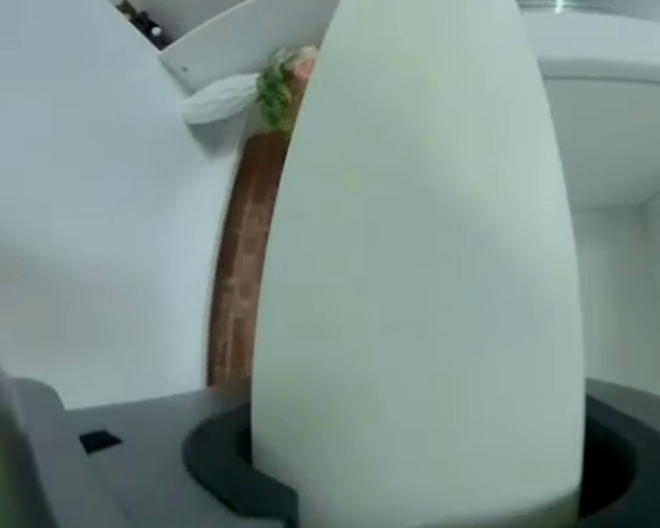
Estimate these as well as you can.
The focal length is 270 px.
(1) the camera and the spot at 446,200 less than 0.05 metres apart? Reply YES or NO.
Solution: NO
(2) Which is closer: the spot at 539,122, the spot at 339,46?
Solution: The spot at 539,122
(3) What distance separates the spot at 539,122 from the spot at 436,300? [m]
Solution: 0.06 metres
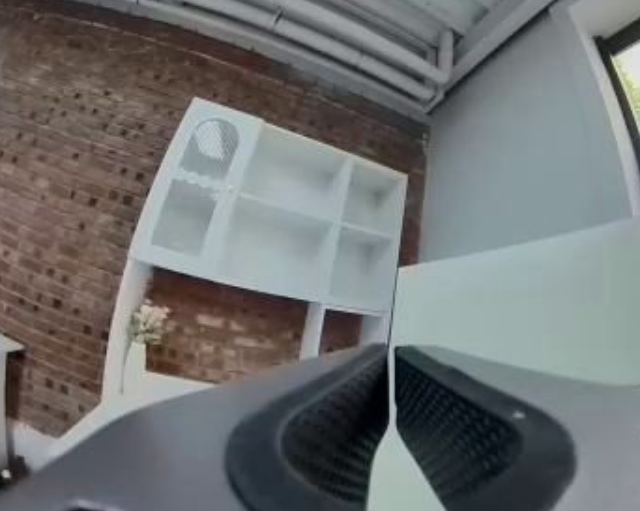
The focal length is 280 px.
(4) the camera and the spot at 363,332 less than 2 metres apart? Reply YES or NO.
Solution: YES
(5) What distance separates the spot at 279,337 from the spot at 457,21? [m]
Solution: 2.07 metres
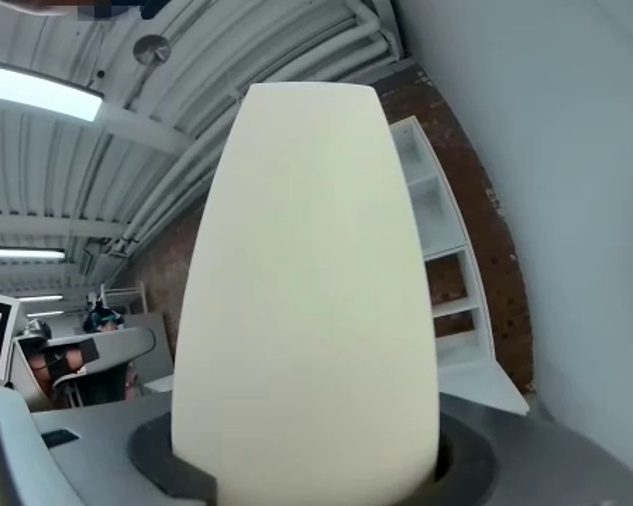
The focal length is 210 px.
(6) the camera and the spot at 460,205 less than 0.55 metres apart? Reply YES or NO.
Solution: NO
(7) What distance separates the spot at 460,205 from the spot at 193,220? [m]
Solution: 2.37 metres
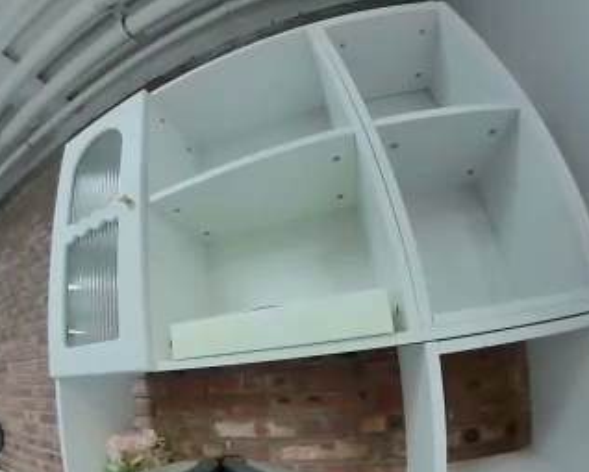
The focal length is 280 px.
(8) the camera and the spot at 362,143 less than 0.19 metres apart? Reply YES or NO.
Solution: NO
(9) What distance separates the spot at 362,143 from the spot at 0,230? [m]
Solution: 2.07 metres
